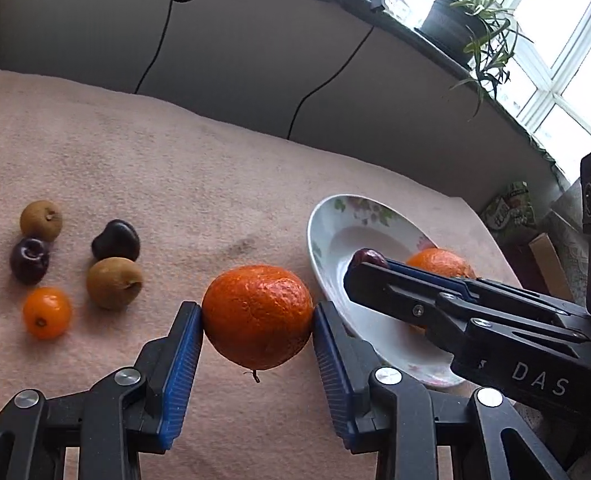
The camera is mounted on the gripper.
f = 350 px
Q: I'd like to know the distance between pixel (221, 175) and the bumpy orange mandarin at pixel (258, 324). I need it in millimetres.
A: 197mm
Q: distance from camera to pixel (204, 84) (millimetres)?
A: 430mm
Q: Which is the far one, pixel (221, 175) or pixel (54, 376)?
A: pixel (221, 175)
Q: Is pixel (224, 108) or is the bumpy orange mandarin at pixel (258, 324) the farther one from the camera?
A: pixel (224, 108)
